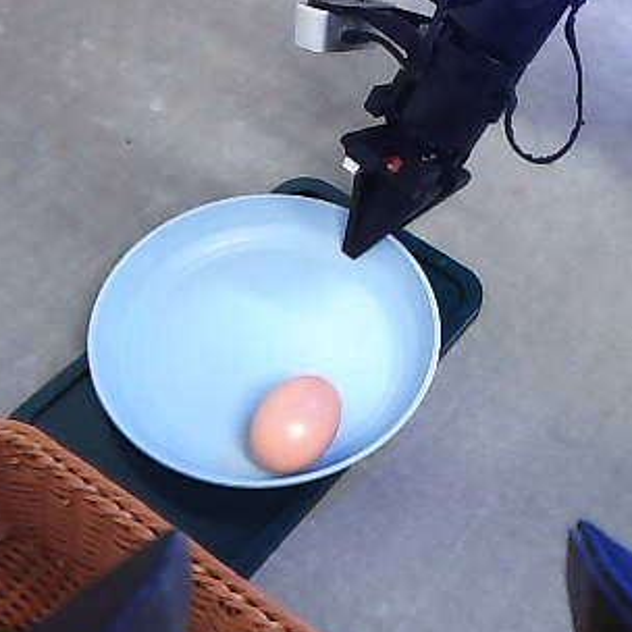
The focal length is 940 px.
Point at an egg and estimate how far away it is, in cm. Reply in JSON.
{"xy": [294, 423], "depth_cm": 51.1}
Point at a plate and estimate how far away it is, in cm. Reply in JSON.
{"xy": [238, 298], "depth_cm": 60.1}
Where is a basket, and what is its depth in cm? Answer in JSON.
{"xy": [7, 522], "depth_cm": 48.6}
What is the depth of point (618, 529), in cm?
52.9
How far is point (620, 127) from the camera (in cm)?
72.8
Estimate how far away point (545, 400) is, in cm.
57.6
